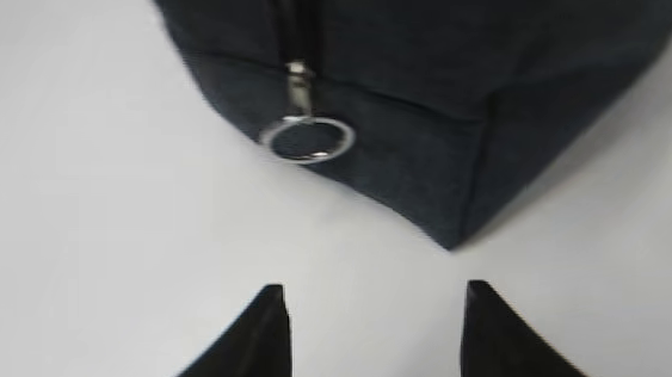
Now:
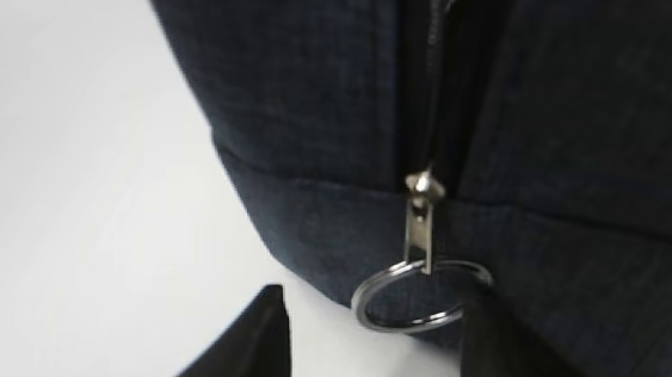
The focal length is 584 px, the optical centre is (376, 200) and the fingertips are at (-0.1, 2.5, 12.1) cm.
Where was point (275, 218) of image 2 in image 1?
[210, 84]
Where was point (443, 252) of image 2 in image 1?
[317, 111]
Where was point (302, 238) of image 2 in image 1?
[229, 97]
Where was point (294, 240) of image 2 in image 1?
[224, 99]
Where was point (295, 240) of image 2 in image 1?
[225, 99]
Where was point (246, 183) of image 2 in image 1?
[188, 58]
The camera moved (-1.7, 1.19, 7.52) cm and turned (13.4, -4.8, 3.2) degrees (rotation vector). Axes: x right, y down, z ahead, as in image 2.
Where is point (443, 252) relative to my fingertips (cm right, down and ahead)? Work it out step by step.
Same point in image 1: (317, 111)
Lens distortion: small
With the camera's turn undone = (317, 111) rotated by (-13.4, 4.8, -3.2) degrees = (366, 251)
Disparity in x = 366 - 443 = -77 px
Pixels from centre = 366 - 376 = -10 px
Depth = (focal length * move right - pixels from centre * move ahead) / disparity = (584 * (-1.7) - (-10) * 7.52) / (-77) = (-992.8 - (-75.2)) / (-77) = -917.6 / (-77) = 11.9 cm
Right of the camera = (x - centre x) * depth / focal length = (443 - 376) * 11.9 / 584 = 1.4 cm
Down from the camera = (y - centre y) * depth / focal length = (252 - 200) * 11.9 / 584 = 1.1 cm
Offset = (right, down, depth) - fingertips = (1.4, 1.1, 11.9) - (-0.1, 2.5, 12.1) = (1.5, -1.4, -0.2) cm
Between the fingers? maybe
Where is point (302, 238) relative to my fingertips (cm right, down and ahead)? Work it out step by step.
Same point in image 1: (229, 97)
Lens distortion: too large to triangulate
Depth ≈ 13.7 cm
Right of the camera = (x - centre x) * depth / focal length = (302 - 376) * 13.7 / 584 = -1.7 cm
Down from the camera = (y - centre y) * depth / focal length = (238 - 200) * 13.7 / 584 = 0.9 cm
Offset = (right, down, depth) - fingertips = (-1.7, 0.9, 13.7) - (-0.1, 2.5, 12.1) = (-1.6, -1.6, 1.6) cm
Between the fingers? no
